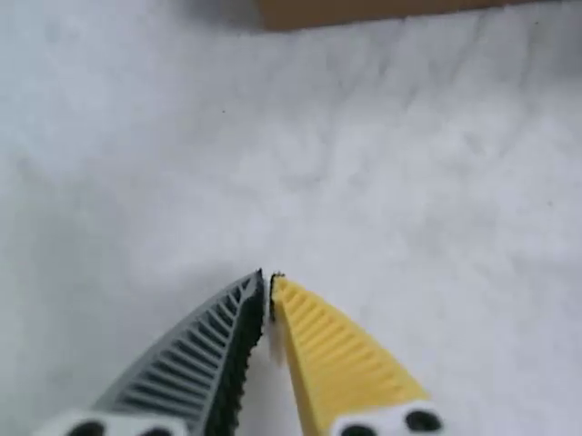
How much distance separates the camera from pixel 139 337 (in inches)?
5.79

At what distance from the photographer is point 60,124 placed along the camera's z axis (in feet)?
0.553

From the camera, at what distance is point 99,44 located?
0.172 meters

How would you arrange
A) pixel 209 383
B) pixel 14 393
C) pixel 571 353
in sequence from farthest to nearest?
pixel 14 393, pixel 571 353, pixel 209 383

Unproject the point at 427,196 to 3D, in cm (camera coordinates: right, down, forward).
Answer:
(4.5, -0.8, 13.6)

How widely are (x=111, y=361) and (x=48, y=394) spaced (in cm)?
2.8

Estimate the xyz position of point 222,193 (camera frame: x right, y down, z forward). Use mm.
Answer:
(-26, -10, 150)

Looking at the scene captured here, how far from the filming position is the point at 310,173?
145mm

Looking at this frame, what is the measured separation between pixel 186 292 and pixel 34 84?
0.114m

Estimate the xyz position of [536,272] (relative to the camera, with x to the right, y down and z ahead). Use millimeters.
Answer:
(75, 16, 127)

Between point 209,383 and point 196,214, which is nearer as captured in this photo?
point 209,383

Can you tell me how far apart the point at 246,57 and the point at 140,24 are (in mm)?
50

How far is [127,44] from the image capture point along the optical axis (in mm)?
169

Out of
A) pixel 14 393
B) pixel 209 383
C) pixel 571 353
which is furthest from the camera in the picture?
pixel 14 393

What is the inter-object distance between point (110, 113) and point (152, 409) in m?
0.125

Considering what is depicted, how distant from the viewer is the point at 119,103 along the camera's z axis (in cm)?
16.5

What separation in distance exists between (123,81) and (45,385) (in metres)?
0.120

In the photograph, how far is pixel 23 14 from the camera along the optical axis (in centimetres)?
18.3

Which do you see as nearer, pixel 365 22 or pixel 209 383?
pixel 209 383

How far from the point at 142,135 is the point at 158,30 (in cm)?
4.5

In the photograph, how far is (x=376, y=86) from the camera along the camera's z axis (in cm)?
14.6

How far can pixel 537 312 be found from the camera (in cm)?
12.5

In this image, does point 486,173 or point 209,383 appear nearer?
point 209,383
